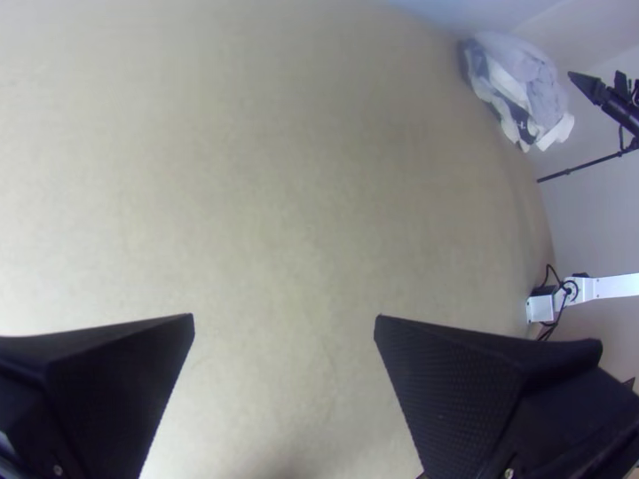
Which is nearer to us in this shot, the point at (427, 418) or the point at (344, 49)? The point at (427, 418)
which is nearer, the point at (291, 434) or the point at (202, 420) The point at (202, 420)
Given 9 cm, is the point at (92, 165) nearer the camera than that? No
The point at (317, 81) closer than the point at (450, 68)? Yes
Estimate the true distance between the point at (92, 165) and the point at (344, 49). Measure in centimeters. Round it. 35 cm
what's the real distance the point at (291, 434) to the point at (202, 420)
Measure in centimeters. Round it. 8 cm
